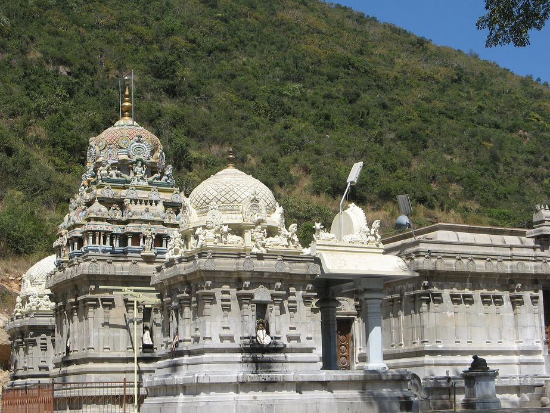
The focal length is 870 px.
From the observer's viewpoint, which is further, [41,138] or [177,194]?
[41,138]

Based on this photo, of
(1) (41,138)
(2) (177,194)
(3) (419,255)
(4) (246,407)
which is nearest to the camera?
(4) (246,407)

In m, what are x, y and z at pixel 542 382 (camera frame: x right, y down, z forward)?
(10.59, 6.96, 34.33)

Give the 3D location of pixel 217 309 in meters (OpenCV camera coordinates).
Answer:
(-1.85, 3.33, 28.04)

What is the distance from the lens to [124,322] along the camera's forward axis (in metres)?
36.5

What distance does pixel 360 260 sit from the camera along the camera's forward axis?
29.2m

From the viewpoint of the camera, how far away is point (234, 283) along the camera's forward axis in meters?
28.4

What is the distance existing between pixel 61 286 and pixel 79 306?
1.98 meters

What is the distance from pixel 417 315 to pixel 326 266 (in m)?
7.55

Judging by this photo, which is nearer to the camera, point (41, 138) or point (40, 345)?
point (40, 345)

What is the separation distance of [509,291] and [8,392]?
20982 mm

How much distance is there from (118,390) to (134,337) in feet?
8.36

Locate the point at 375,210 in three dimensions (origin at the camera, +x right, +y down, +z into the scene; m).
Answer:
(9.18, 0.33, 79.15)

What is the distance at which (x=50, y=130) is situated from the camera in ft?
260

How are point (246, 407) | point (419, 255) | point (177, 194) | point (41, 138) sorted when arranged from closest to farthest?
point (246, 407) → point (419, 255) → point (177, 194) → point (41, 138)

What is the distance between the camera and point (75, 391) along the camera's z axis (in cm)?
3546

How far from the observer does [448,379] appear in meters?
32.2

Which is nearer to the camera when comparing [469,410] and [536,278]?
[469,410]

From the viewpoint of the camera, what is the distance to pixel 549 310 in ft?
123

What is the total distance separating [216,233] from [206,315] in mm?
3010

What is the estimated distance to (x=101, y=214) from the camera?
4029 centimetres

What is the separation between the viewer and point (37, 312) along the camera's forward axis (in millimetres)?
44303

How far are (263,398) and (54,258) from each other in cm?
2326
